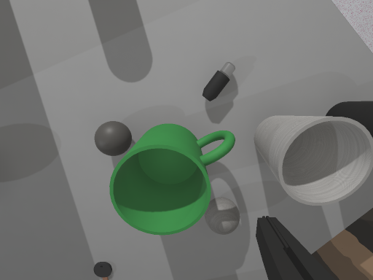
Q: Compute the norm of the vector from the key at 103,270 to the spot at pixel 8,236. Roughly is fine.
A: The distance from the key at 103,270 to the spot at pixel 8,236 is 145 mm.
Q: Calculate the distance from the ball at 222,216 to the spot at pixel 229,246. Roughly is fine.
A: The ball at 222,216 and the spot at pixel 229,246 are 96 mm apart.
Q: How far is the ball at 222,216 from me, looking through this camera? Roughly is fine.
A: The camera sees the ball at 222,216 at a depth of 219 mm.
